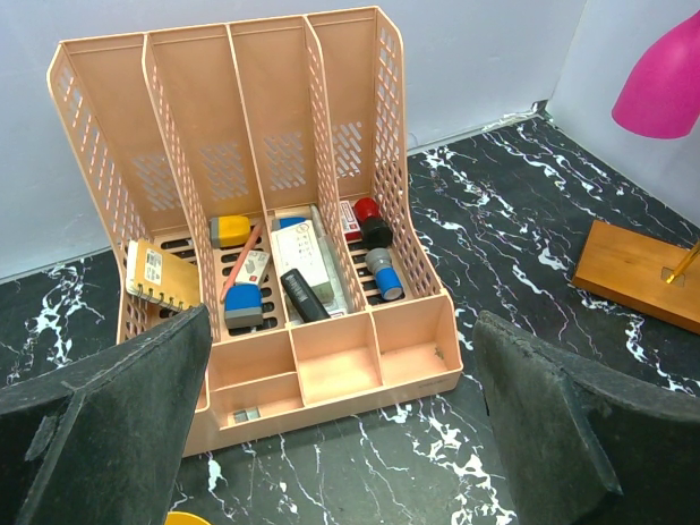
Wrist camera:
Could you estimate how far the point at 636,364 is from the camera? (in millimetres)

Approx. 491 millimetres

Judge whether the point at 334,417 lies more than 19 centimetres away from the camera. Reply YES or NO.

YES

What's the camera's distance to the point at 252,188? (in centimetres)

Approx. 60.3 centimetres

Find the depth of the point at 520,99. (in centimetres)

Approx. 84.3 centimetres

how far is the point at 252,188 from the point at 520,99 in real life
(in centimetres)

Approx. 55.7 centimetres

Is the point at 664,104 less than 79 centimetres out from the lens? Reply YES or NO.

YES

